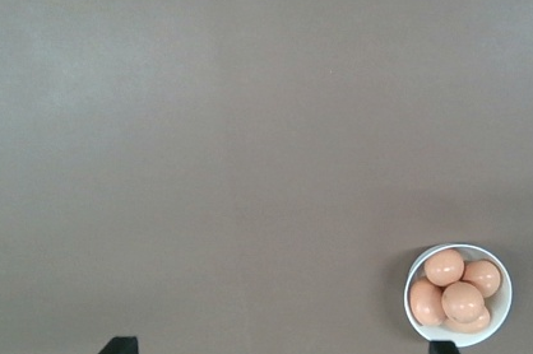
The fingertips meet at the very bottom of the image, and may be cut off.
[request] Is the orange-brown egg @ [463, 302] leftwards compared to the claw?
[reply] No.
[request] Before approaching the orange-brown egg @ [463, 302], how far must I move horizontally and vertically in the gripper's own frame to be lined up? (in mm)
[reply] Right: 163 millimetres, then down: 118 millimetres.
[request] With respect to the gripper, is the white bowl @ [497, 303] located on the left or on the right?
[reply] Right.
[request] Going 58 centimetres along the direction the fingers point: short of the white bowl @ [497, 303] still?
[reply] No.
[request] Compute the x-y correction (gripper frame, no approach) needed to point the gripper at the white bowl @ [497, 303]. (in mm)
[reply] Right: 212 millimetres, then down: 131 millimetres.
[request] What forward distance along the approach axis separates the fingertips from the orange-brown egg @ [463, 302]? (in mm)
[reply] 338 millimetres.
